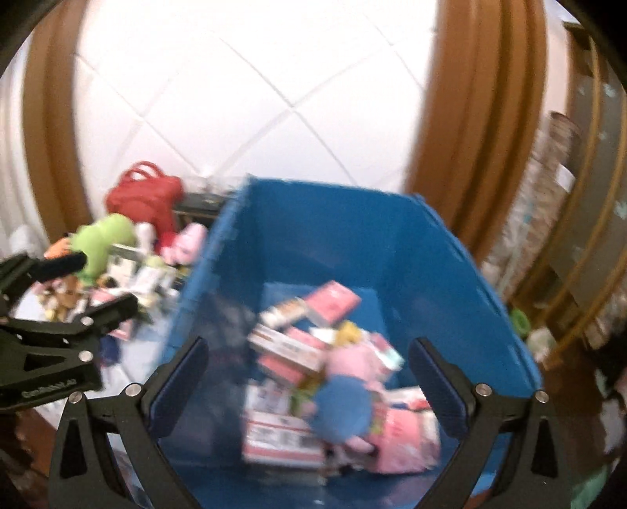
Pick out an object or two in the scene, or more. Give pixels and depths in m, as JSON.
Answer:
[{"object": "blue bin", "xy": [313, 226], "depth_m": 0.569}]

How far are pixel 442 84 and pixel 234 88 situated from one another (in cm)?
67.6

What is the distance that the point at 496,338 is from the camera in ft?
0.802

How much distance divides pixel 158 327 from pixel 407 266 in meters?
0.618

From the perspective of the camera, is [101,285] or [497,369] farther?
[101,285]

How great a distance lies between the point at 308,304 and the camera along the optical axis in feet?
1.843

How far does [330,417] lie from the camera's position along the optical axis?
285 mm

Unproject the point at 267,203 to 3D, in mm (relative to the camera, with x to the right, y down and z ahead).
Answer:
(-96, -146, 530)

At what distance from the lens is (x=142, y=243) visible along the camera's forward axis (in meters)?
0.586

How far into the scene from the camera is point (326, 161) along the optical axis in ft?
2.626

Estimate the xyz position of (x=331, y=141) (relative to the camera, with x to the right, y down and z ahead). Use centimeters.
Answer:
(7.6, -43.4, 75.2)

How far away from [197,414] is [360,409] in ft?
0.701

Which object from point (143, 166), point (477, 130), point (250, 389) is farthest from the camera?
point (143, 166)

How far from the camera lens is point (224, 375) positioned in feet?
0.937

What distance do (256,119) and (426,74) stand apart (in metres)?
0.621

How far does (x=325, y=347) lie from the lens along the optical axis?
1.560ft

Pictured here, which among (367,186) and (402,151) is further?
(367,186)

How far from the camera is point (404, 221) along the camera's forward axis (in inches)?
21.78
